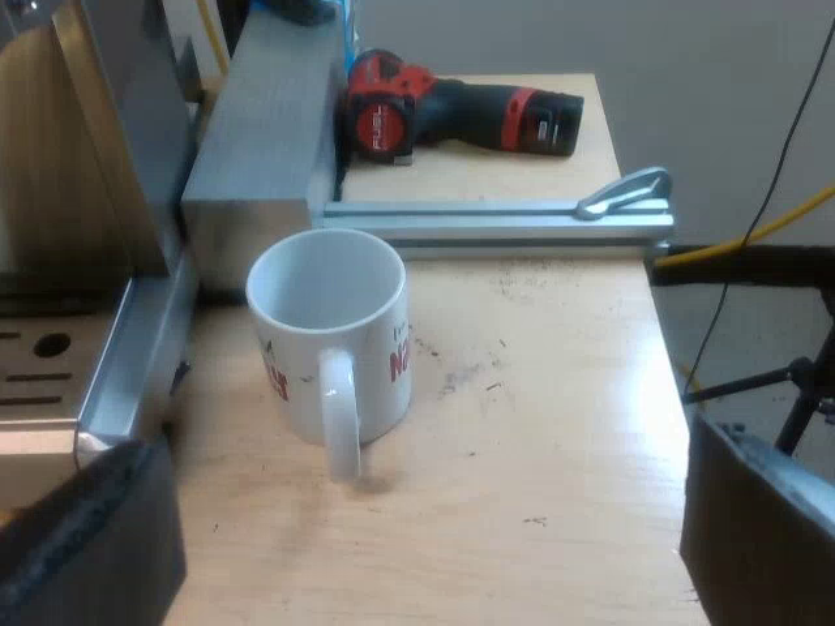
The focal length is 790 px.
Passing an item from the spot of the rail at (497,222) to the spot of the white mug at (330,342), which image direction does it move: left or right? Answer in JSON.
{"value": "left"}
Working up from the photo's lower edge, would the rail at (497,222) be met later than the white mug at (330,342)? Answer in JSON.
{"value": "yes"}
